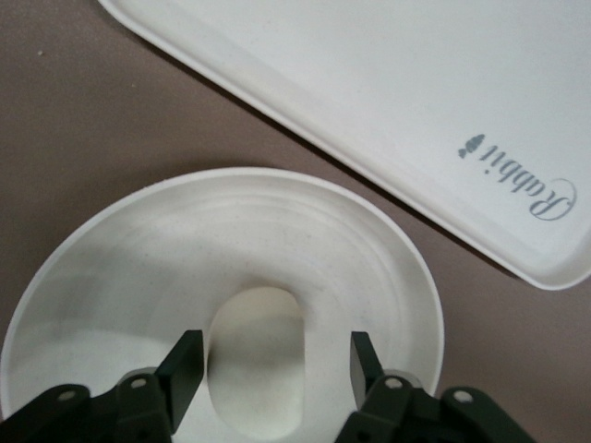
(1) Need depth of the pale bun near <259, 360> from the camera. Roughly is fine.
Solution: It's roughly 6 in from the lens.
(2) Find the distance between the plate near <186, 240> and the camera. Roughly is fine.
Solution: The depth is 6 in.
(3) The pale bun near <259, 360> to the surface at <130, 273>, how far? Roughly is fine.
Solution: It comes to 3 in.
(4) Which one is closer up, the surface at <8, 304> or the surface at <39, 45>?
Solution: The surface at <39, 45> is in front.
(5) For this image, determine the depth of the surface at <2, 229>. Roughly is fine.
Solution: It's 6 in away.
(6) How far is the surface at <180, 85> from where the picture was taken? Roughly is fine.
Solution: It's about 6 in away.
